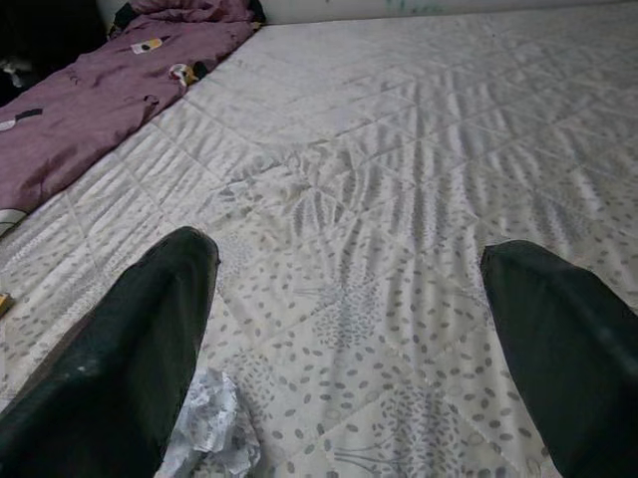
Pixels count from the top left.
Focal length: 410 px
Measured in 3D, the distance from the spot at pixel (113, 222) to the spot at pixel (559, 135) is 64 centimeters.
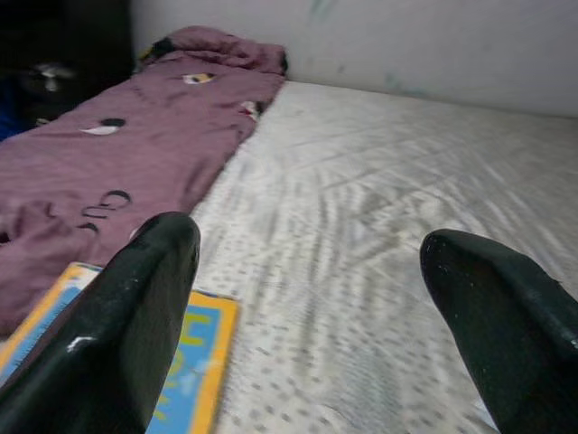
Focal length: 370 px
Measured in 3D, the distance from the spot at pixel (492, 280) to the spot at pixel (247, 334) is 35 centimeters.
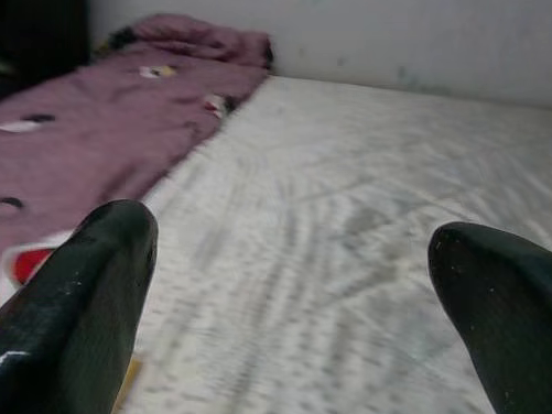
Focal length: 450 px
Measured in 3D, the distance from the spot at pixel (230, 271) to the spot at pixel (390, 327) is 16 centimeters.
